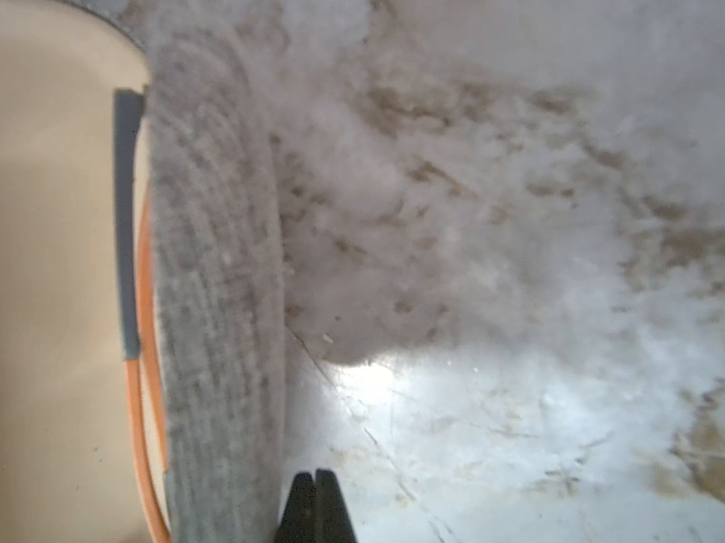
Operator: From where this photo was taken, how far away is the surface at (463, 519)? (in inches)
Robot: It's about 5.2in away.
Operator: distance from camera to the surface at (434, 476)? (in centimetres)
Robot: The depth is 12.7cm.
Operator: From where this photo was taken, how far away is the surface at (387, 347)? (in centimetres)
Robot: It's roughly 11.3cm from the lens.
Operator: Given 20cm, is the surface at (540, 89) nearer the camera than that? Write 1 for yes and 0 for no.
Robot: 1
